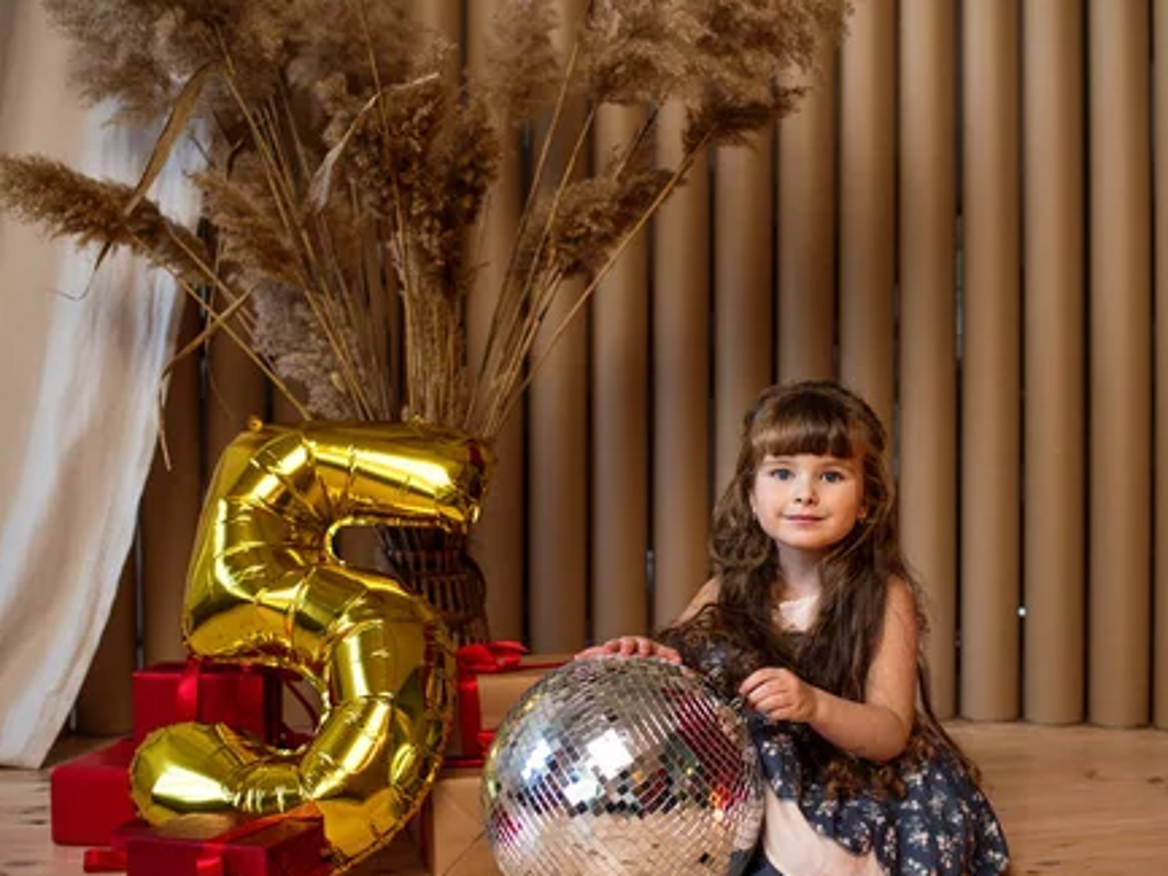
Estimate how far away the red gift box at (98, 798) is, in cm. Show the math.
Opposite edges: (95, 749), (95, 846)
Actual span ≈ 11.8 cm
Span in pixels = 846 − 749 = 97 px
Focal length ≈ 1430 px
Depth = focal length × actual span / span in pixels = 1430 × 11.8 / 97 = 174.0 cm
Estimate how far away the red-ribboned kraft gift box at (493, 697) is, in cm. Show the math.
Opposite edges: (551, 654), (458, 766)
Actual span ≈ 17.5 cm
Span in pixels = √((551 − 458)² + (766 − 654)²) = 146 px
Depth = focal length × actual span / span in pixels = 1430 × 17.5 / 146 = 171.4 cm
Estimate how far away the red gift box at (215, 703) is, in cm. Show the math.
Opposite edges: (131, 698), (281, 703)
Actual span ≈ 18.6 cm
Span in pixels = √((281 − 131)² + (703 − 698)²) = 150 px
Depth = focal length × actual span / span in pixels = 1430 × 18.6 / 150 = 177.3 cm
